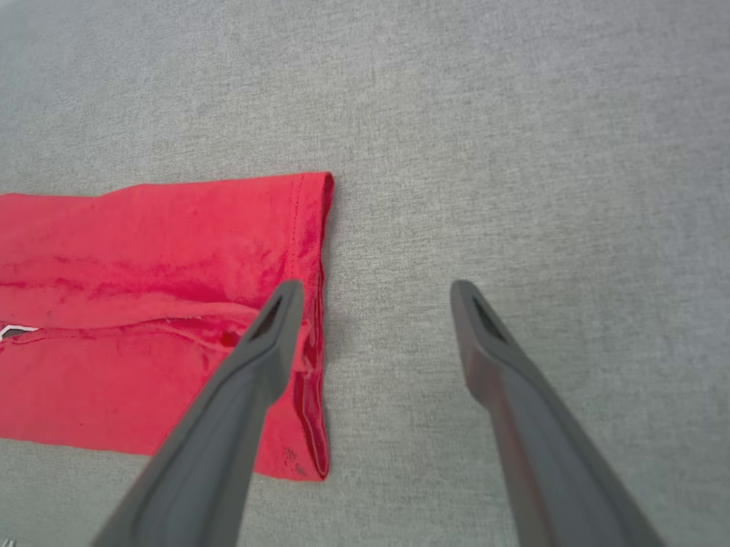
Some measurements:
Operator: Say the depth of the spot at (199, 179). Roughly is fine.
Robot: 209 mm
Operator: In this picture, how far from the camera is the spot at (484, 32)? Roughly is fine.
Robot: 182 mm
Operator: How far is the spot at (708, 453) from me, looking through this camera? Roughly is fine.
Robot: 134 mm
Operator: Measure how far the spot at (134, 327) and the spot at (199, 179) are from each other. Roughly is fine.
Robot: 89 mm
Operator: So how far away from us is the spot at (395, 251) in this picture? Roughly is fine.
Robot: 173 mm
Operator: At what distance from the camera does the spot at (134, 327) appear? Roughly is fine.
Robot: 202 mm
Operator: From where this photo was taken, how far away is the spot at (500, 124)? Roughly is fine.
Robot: 171 mm
